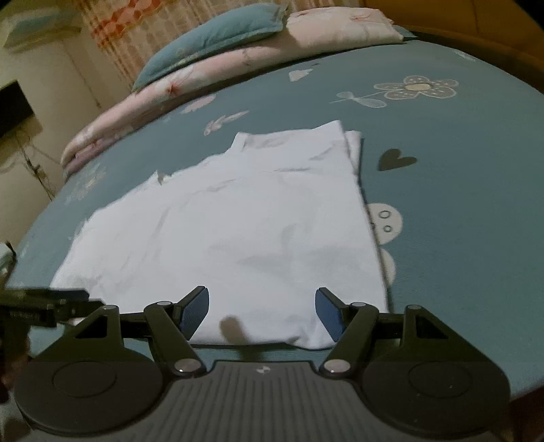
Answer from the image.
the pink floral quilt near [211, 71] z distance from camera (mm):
793
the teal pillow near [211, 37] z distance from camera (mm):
721
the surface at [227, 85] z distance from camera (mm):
854
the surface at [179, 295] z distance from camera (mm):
200
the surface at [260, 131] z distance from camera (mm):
389
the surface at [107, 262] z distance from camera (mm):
281
